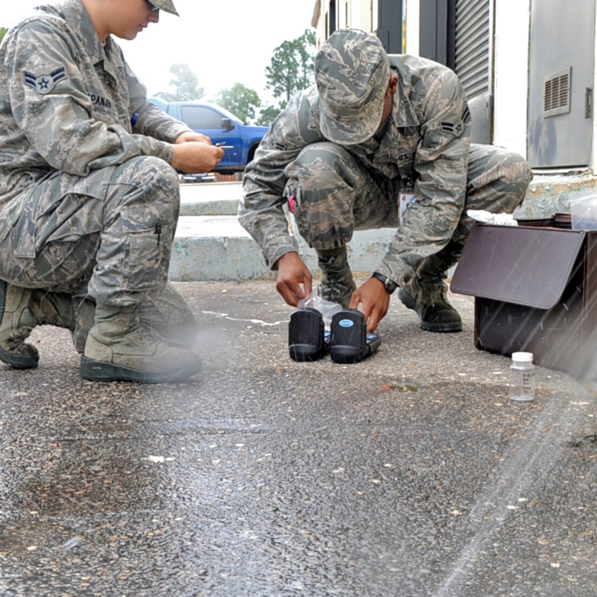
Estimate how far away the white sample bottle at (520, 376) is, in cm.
266.0
